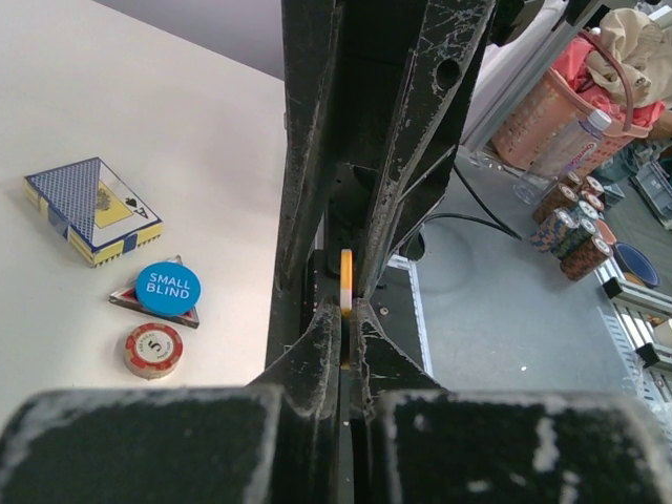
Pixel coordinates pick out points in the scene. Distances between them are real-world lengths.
How far off is the spot at pixel 421,134 from the spot at pixel 133,102? Reply in plain English. Answer: The straight-line distance between the spot at pixel 133,102 and the spot at pixel 421,134 is 469 mm.
Which is farther out, the spot at pixel 119,375 or the spot at pixel 313,221? Reply in plain English. Answer: Between the spot at pixel 119,375 and the spot at pixel 313,221, the more distant from the lens is the spot at pixel 119,375.
Okay, how far behind the spot at pixel 421,134 does the spot at pixel 272,120 sit? Reply in plain English. Answer: Taking the spot at pixel 421,134 as the reference, the spot at pixel 272,120 is farther away by 471 mm.
camera to the spot at pixel 602,30 distance pls
Reply in plain English. Answer: Seen from the camera, the spot at pixel 602,30 lies at a depth of 762 mm.
Give an estimate of the distance between the spot at pixel 272,120 and the spot at pixel 313,221. Reply in plain English. Answer: A straight line from the spot at pixel 272,120 to the spot at pixel 313,221 would be 489 mm long.
How far back from the lens is the spot at pixel 133,102? Reply in plain English. Answer: By my estimate, the spot at pixel 133,102 is 515 mm from the camera.
Could you estimate how far the spot at pixel 263,280 is from the camera? Reply in plain English. Answer: The distance between the camera and the spot at pixel 263,280 comes out to 437 mm.
Find the real distance, not the image one, between the spot at pixel 602,30 and the spot at pixel 119,375. Reply in plain English. Answer: The segment joining the spot at pixel 602,30 and the spot at pixel 119,375 has a length of 891 mm.
